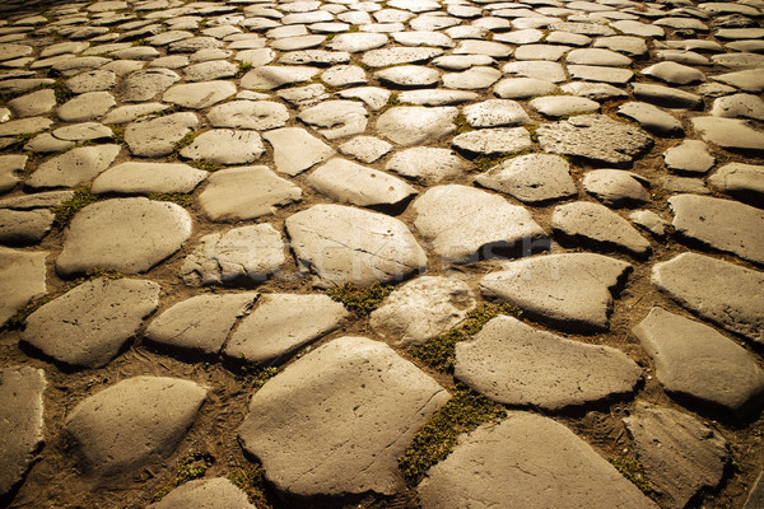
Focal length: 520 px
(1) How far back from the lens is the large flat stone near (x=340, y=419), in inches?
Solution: 52 in
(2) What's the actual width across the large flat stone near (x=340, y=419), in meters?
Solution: 0.48 m
